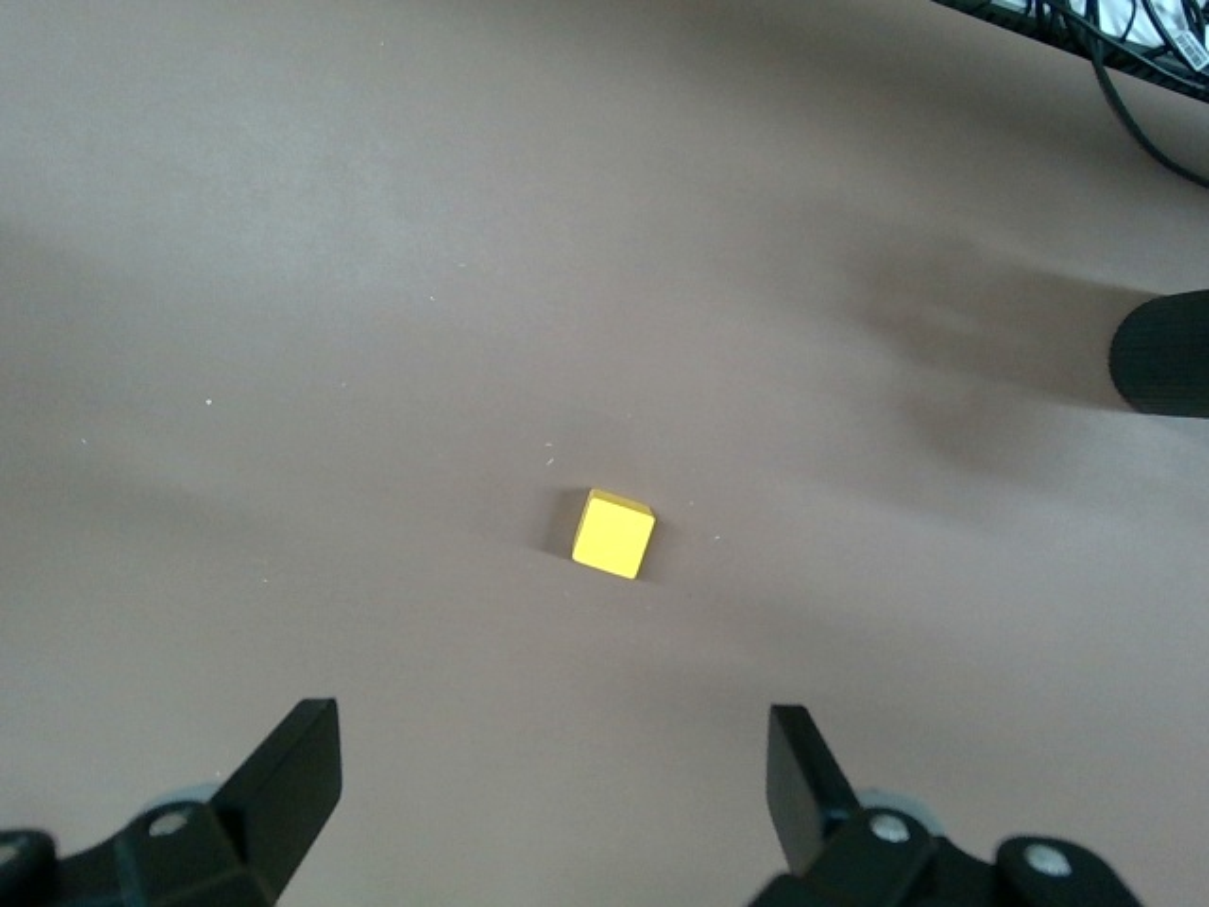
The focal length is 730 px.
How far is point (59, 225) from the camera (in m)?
0.55
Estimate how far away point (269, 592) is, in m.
0.58
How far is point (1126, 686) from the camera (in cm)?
61.6
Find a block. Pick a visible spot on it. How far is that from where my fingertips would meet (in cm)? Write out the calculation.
Where the fingertips would meet: pixel (561, 722), depth ~ 16.4 cm
Block: pixel (614, 535), depth ~ 53.7 cm
Ahead = object depth - fingertip depth = 53.7 - 16.4 = 37.3 cm
Right of the fingertips ~ 1.5 cm
Down from the fingertips ~ -0.2 cm
Straight-line distance = sqrt(ahead**2 + right**2 + down**2) = sqrt(37.3**2 + 1.5**2 + (-0.2)**2) = 37.3 cm
